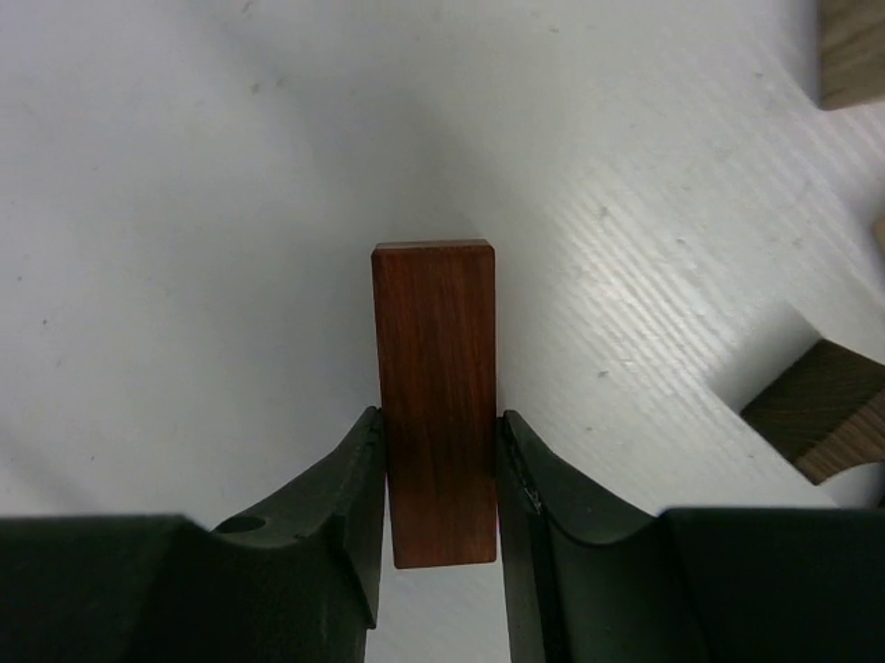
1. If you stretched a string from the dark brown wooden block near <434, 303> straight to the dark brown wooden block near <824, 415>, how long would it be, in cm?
9.3 centimeters
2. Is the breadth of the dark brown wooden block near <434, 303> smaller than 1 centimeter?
no
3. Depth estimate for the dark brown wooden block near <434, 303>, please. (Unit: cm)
12.7 centimeters
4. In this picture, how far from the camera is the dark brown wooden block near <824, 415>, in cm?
12.3 centimeters
